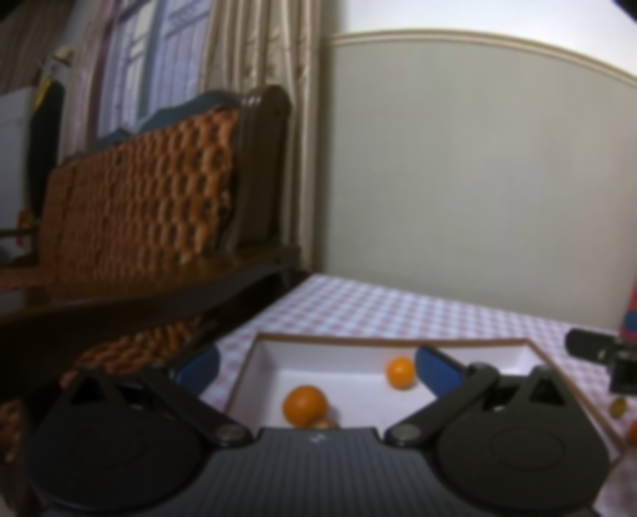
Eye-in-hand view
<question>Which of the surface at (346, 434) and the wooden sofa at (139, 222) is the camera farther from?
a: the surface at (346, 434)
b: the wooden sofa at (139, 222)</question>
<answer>b</answer>
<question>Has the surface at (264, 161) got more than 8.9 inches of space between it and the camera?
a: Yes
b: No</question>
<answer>a</answer>
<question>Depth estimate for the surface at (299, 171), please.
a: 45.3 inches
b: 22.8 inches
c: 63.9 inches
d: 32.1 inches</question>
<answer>b</answer>
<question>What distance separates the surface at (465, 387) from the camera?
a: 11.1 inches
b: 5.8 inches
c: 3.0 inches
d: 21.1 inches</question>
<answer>c</answer>
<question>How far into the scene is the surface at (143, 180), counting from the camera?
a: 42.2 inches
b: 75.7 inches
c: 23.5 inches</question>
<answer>c</answer>
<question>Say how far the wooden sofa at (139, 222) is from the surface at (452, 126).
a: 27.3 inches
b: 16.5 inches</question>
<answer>a</answer>
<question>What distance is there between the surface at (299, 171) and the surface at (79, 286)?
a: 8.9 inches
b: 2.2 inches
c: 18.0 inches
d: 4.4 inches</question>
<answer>c</answer>
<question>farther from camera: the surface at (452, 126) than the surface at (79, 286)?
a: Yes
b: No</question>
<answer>a</answer>
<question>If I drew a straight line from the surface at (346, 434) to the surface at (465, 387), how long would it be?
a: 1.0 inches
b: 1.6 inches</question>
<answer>b</answer>
